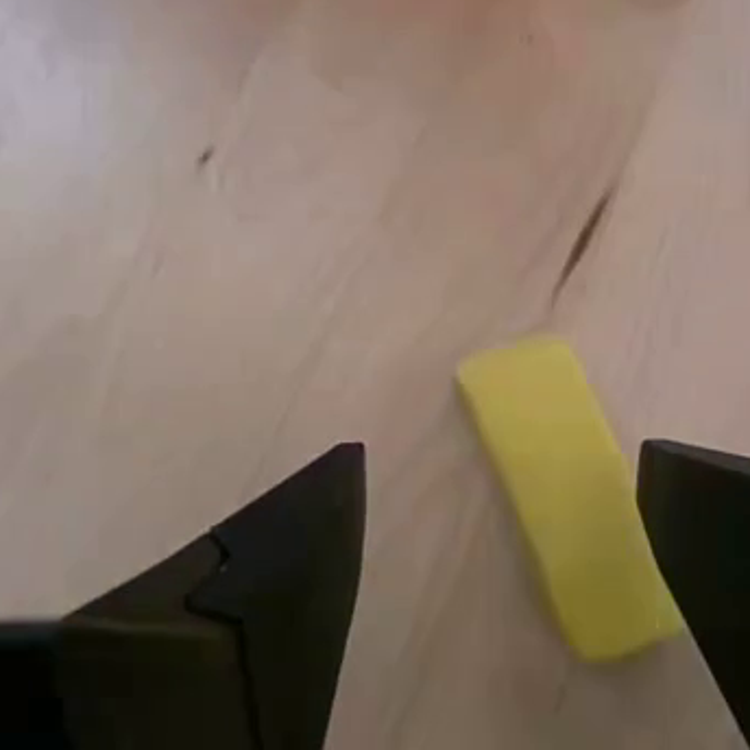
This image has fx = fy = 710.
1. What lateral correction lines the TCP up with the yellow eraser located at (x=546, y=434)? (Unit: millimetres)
8 mm to the right
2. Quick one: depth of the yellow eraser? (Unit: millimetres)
around 129 mm
